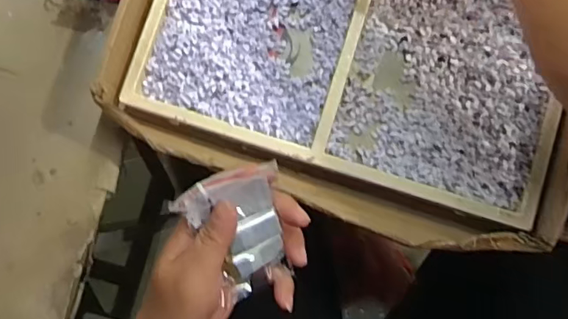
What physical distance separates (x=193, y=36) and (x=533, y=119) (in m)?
0.265

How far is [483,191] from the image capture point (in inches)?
15.03

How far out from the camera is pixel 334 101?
0.382 metres

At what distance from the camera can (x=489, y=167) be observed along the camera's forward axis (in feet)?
1.256

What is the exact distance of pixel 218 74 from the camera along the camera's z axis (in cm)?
38.0

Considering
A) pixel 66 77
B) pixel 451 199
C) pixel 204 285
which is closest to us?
pixel 204 285

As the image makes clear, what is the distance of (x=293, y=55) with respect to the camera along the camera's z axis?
0.403m

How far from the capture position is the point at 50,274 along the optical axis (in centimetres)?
40.4

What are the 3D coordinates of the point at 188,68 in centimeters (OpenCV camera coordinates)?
(-7.6, -7.3, 38.0)

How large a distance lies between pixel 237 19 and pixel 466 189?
222mm

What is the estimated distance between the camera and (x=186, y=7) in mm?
384

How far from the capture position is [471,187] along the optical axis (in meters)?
0.385

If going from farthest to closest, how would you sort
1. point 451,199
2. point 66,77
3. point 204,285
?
point 66,77, point 451,199, point 204,285

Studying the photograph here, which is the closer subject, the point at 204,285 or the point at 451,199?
the point at 204,285

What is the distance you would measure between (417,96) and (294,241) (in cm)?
15.8

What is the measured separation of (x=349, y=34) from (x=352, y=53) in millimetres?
15

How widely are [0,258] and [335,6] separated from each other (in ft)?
1.154

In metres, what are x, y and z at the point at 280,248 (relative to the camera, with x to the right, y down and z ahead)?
(-0.003, 0.058, 0.331)

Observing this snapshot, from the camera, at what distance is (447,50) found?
0.396 m

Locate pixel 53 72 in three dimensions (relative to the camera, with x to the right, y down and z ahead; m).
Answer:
(-0.205, -0.077, 0.417)

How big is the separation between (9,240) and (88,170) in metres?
0.089

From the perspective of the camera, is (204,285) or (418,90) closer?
(204,285)

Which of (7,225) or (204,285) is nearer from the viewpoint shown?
(204,285)
